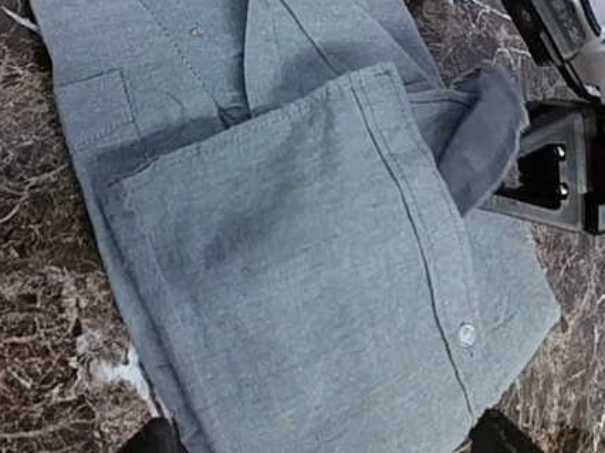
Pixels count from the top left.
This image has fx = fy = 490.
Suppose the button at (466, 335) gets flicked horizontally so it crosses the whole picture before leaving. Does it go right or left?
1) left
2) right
1)
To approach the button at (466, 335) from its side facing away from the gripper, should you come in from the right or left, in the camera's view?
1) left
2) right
2)
